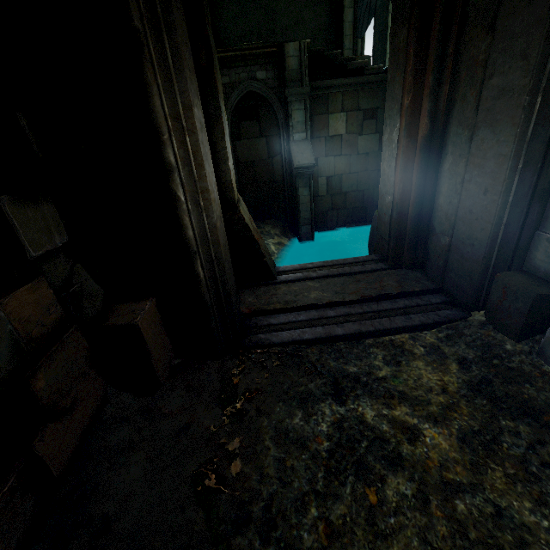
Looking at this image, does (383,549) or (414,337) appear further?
(414,337)

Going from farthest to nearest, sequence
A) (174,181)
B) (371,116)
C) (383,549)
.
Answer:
1. (371,116)
2. (174,181)
3. (383,549)

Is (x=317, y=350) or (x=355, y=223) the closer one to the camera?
(x=317, y=350)

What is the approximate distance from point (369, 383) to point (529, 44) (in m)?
2.78

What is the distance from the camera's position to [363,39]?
10578 mm

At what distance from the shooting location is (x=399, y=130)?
3.30 meters

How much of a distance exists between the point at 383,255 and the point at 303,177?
5.93m

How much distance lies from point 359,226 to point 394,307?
8.74 m

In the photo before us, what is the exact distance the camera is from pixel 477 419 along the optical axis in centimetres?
196

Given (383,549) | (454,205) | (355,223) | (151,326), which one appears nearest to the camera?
(383,549)

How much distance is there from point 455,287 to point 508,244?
27.9 inches

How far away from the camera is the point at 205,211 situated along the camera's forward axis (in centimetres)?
221

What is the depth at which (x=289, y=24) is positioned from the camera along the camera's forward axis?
10414 millimetres

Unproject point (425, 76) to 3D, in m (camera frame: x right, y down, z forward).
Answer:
(1.63, -2.14, 2.97)

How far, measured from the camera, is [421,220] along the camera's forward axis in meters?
3.55

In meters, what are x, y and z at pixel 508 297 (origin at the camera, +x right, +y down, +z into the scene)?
(2.01, 0.20, 2.37)

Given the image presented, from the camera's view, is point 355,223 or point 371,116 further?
point 355,223

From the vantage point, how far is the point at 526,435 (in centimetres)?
182

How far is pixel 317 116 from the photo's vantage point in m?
9.38

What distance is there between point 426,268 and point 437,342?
1287 mm

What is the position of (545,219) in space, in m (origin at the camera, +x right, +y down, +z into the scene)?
(2.22, -0.46, 2.26)

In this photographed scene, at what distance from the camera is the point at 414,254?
3.75 metres

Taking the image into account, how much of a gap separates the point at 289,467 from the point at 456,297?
253 cm
